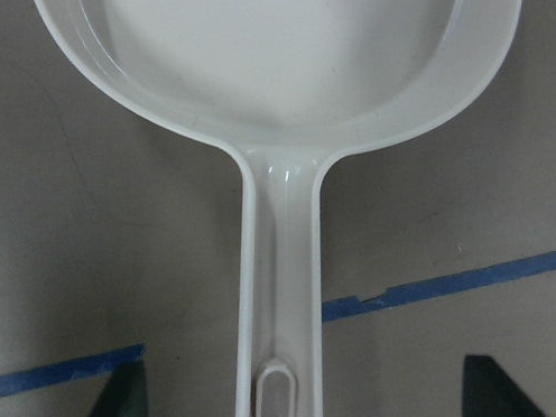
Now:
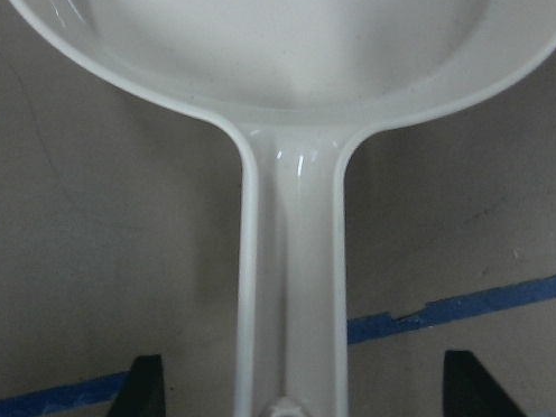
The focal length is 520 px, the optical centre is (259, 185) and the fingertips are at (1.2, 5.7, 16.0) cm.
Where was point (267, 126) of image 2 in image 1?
[260, 146]
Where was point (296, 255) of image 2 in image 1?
[283, 251]
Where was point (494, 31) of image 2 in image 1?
[442, 69]
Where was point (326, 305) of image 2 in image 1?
[305, 289]
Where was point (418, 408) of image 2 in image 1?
[380, 375]
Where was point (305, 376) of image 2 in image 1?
[289, 342]
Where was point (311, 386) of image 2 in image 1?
[294, 351]
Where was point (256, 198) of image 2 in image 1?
[253, 208]
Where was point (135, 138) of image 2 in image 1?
[148, 151]
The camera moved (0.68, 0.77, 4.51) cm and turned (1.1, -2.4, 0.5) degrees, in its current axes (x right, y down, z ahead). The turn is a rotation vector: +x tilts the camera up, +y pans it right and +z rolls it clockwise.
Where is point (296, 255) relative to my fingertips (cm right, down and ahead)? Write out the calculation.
In image 1: (283, 251)
Lens distortion: small
Corrected for the turn = (283, 251) rotated by (-1.1, 2.4, -0.5) degrees = (306, 261)
Parallax in x = 306 - 296 = 10 px
Pixels from centre = 306 - 259 = 47 px
Depth = (focal length × move right - pixels from centre × move ahead) / parallax = (520 × 0.68 - 47 × 4.51) / 10 = (353.6 - 211.97) / 10 = 141.63 / 10 = 14.2 cm
Right of the camera = (x - centre x) × depth / focal length = (296 - 259) × 14.2 / 520 = 1.0 cm
Down from the camera = (y - centre y) × depth / focal length = (255 - 185) × 14.2 / 520 = 1.9 cm
From the fingertips = (right, down, depth) - fingertips = (1.0, 1.9, 14.2) - (1.2, 5.7, 16.0) = (-0.2, -3.8, -1.8) cm
Would closing now pinch that exact spot? no
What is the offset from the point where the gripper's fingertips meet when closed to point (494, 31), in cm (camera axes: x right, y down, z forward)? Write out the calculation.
In image 1: (442, 69)
Lens distortion: small
Corrected for the turn = (442, 69) rotated by (-1.1, 2.4, -0.5) degrees = (465, 76)
Parallax in y = 76 - 31 = 45 px
Pixels from centre = 76 - 185 = -109 px
Depth = (focal length × move down - pixels from centre × move ahead) / parallax = (520 × 0.77 - (-109) × 4.51) / 45 = (400.4 - (-491.59)) / 45 = 891.99 / 45 = 19.8 cm
Right of the camera = (x - centre x) × depth / focal length = (494 - 259) × 19.8 / 520 = 8.9 cm
Down from the camera = (y - centre y) × depth / focal length = (31 - 185) × 19.8 / 520 = -5.9 cm
From the fingertips = (right, down, depth) - fingertips = (8.9, -5.9, 19.8) - (1.2, 5.7, 16.0) = (7.7, -11.6, 3.8) cm
Would closing now pinch that exact spot? no
